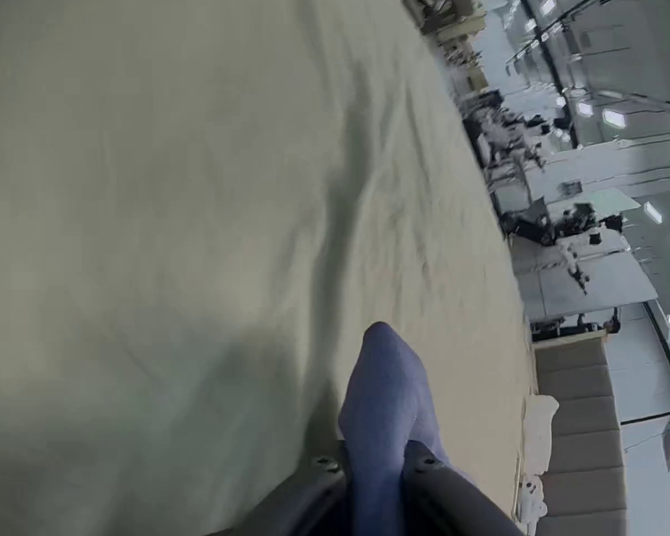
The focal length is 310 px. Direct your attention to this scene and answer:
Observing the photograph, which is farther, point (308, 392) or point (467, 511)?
point (308, 392)

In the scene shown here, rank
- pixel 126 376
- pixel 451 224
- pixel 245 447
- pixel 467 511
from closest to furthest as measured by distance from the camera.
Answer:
pixel 467 511 < pixel 126 376 < pixel 245 447 < pixel 451 224

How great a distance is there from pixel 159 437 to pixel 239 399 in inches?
1.36

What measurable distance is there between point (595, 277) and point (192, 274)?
3.760 meters

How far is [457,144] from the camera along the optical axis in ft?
2.115

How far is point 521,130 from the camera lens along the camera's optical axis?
327.8cm

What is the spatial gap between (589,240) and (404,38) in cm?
260.3

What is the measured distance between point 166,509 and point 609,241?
14.651ft

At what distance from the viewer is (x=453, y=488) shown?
0.062 meters

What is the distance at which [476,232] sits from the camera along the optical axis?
575mm

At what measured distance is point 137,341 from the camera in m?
0.085

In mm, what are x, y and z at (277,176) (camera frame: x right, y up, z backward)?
(-29, 46, -153)

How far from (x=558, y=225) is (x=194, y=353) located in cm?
312.5

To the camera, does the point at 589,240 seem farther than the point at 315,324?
Yes

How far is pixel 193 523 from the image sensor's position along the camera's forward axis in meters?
0.075

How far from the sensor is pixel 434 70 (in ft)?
2.368

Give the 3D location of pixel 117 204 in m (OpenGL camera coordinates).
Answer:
(-0.072, 0.022, -0.088)

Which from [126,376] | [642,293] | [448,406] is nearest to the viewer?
[126,376]

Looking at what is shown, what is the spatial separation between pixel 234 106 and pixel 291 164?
0.142ft

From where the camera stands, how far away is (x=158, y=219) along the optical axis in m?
0.100

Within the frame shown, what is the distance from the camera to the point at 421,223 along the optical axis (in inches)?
12.05

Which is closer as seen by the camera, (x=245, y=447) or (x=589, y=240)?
(x=245, y=447)

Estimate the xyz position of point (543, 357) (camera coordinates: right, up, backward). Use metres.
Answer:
(0.961, -0.397, -1.187)
